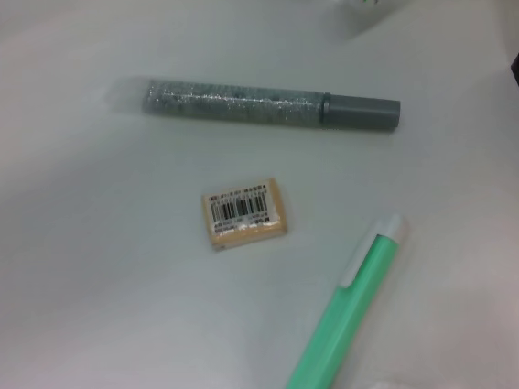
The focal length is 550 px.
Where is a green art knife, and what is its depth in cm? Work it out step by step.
Pixel: (348, 313)
Endpoints: (332, 298), (364, 314)
Apparent size = √((364 - 332)² + (314 - 298)²) = 36 px
Actual size ≈ 1.3 cm
Depth = focal length × actual size / apparent size = 550 × 1.3 / 36 = 19.9 cm
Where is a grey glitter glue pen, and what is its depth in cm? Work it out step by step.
Pixel: (270, 105)
Endpoints: (111, 94), (399, 117)
Apparent size = √((399 - 111)² + (117 - 94)²) = 289 px
Actual size ≈ 13.1 cm
Depth = focal length × actual size / apparent size = 550 × 13.1 / 289 = 24.9 cm
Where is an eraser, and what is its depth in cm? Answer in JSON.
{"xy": [244, 213], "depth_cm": 22.0}
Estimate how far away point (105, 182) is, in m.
0.243
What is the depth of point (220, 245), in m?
0.222
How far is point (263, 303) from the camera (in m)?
0.218
